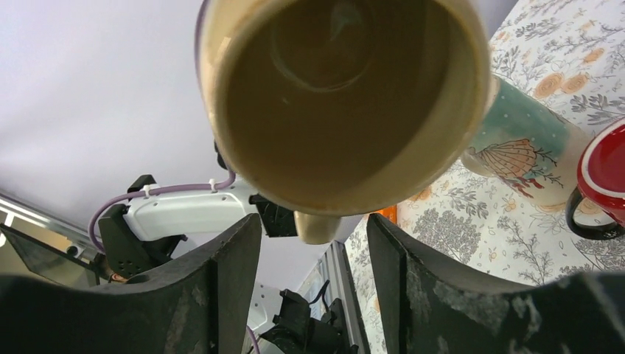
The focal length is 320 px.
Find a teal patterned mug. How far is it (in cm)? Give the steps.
Pixel: (528, 144)
Opposite edges: (506, 184), (546, 107)
Size in pixels = √((546 − 506)² + (184 − 107)²) = 87 px
Real size ≈ 8.6 cm
Depth = focal length × real size / size in pixels = 320 × 8.6 / 87 = 31.6 cm
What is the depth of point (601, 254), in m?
0.278
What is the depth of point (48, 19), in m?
0.641
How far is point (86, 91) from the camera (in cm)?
69.4
